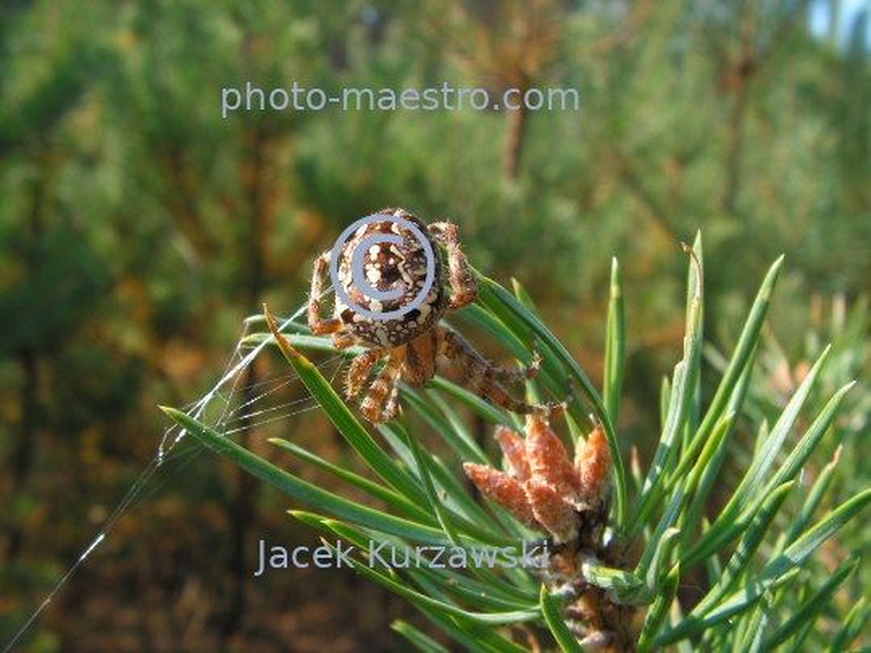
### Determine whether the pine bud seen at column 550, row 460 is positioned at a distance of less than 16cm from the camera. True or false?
true

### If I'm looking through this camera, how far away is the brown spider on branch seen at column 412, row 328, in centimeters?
9.7cm

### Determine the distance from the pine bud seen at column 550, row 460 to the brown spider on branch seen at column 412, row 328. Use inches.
0.7in

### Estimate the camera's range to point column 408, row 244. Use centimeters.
9.7cm

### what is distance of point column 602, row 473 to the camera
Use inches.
3.8in

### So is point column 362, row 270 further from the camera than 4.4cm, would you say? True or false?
true

